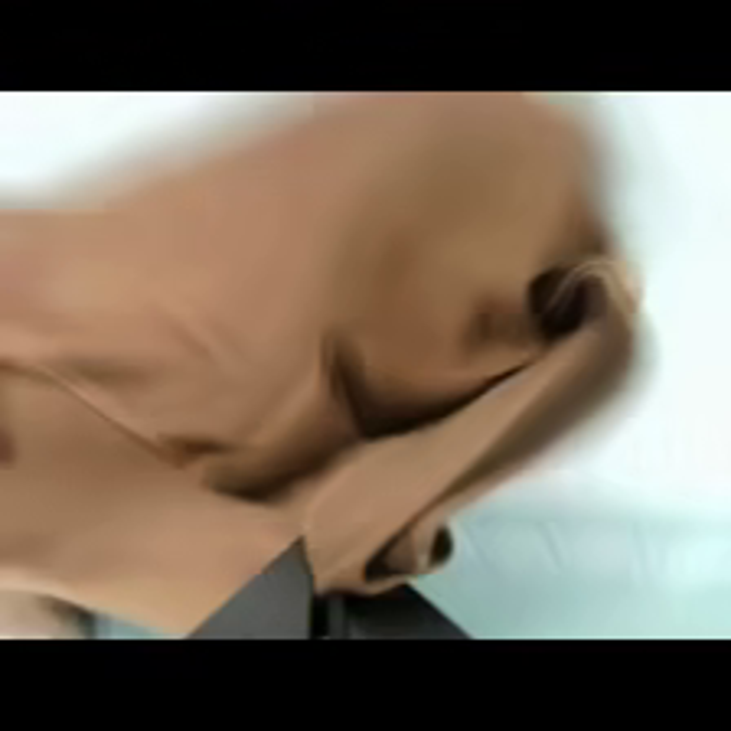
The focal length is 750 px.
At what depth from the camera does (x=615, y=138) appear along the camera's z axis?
0.26 metres

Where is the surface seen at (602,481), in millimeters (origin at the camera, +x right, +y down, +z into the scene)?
(112, 30, 295)

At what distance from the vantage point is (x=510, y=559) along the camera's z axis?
0.33m

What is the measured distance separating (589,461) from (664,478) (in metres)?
0.03

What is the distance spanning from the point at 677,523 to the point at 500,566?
0.08m

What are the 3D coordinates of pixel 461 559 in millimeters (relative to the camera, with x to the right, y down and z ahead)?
(66, 71, 344)

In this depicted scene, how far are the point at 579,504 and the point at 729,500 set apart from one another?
5.4 cm

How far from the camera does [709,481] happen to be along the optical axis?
0.887 ft

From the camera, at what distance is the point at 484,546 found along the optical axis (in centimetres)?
33.5

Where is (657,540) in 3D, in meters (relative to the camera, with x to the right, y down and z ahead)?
(0.130, 0.051, 0.286)

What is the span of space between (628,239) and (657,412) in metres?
0.06

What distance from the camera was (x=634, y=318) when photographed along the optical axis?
27.1 centimetres

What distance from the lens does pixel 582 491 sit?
0.987ft

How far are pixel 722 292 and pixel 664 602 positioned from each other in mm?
120

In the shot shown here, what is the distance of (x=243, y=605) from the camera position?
5.62 inches

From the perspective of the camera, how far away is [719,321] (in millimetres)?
256

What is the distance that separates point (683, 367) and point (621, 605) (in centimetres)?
10.0

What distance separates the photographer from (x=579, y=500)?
303 mm
